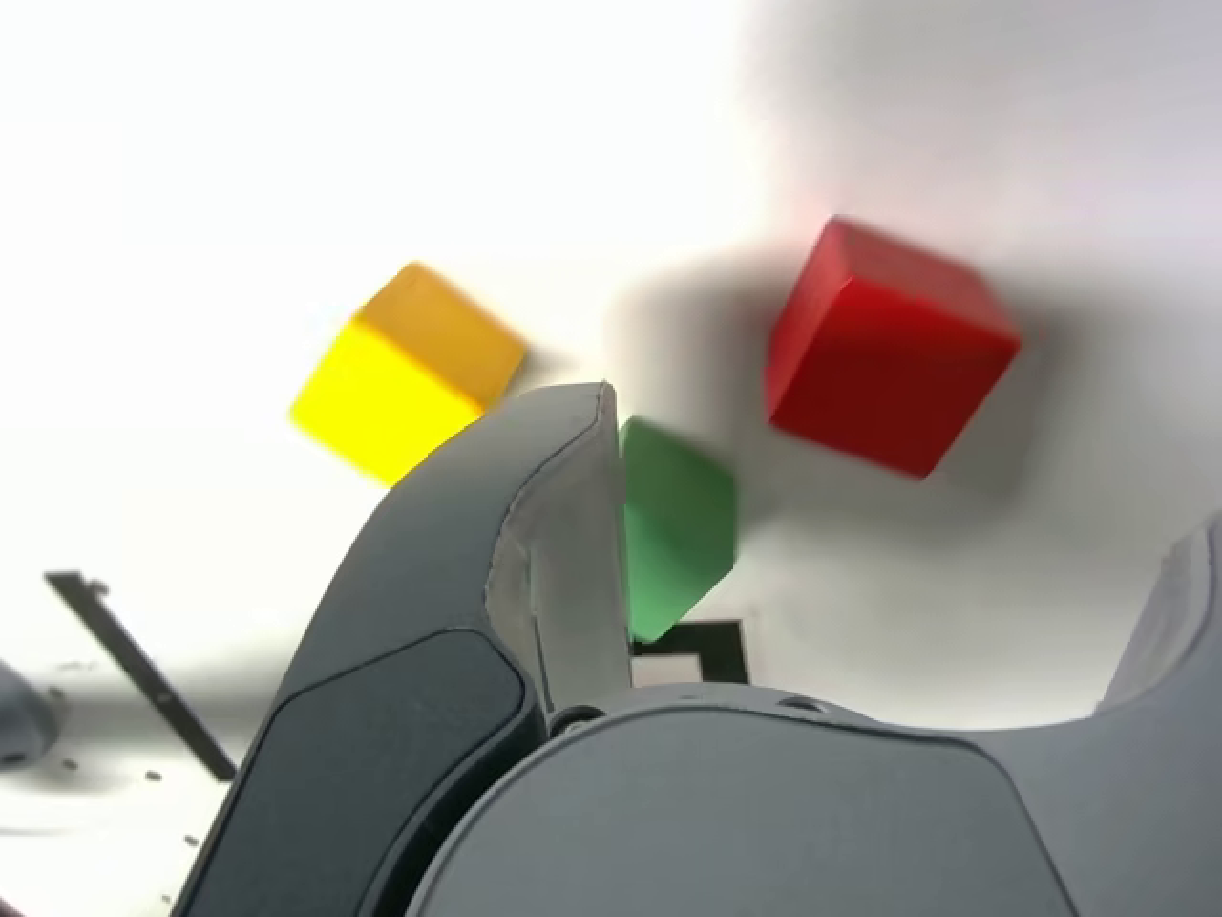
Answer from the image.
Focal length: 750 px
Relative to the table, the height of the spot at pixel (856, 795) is 15.7 cm.
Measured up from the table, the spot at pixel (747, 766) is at 15.5 cm.
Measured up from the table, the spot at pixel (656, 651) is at 0.0 cm.
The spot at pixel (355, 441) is 4.0 cm above the table.
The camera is 18.9 cm above the table.
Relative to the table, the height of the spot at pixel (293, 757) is 15.5 cm.
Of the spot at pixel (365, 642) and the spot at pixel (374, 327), the spot at pixel (365, 642) is higher.
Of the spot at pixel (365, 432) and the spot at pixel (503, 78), the spot at pixel (503, 78) is lower.
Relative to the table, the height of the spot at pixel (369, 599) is 13.7 cm.
